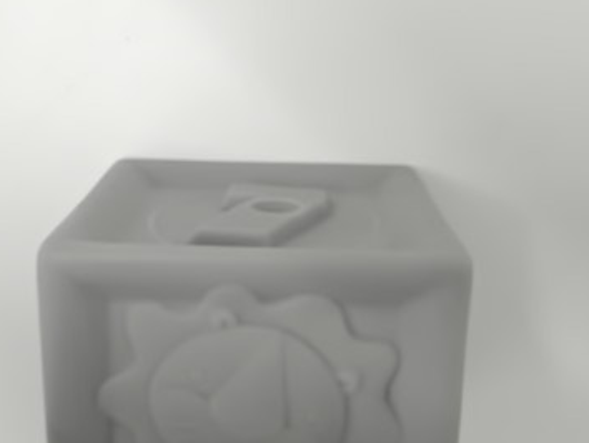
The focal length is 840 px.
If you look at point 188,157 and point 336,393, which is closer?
point 336,393

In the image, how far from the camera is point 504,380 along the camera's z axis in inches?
6.67

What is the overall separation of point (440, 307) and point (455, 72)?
0.06 metres

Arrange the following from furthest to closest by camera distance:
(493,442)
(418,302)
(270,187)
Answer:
(493,442) → (270,187) → (418,302)

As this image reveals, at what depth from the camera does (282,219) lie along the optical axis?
0.404ft

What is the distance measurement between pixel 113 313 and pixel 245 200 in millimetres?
35

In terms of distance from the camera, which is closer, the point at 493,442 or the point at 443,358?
the point at 443,358

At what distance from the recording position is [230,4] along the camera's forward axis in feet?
0.49

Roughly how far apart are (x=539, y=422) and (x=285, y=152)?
7.6 cm

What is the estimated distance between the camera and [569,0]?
15.0 cm

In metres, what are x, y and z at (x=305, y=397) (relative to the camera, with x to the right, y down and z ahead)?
(0.001, 0.023, 0.110)

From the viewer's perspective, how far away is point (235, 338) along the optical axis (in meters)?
0.11

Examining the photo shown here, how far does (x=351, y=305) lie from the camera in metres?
0.11

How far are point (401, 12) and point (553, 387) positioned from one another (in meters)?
0.08

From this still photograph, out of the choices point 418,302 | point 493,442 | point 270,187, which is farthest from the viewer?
point 493,442

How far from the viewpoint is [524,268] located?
0.535 ft

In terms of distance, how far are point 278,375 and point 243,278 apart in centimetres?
1.4

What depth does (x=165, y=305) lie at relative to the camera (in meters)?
0.11

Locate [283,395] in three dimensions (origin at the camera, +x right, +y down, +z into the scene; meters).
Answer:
(-0.001, 0.023, 0.110)

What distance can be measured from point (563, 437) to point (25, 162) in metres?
0.12

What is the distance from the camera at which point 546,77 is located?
153mm

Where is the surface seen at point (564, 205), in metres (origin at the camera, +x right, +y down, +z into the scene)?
(0.051, -0.003, 0.160)
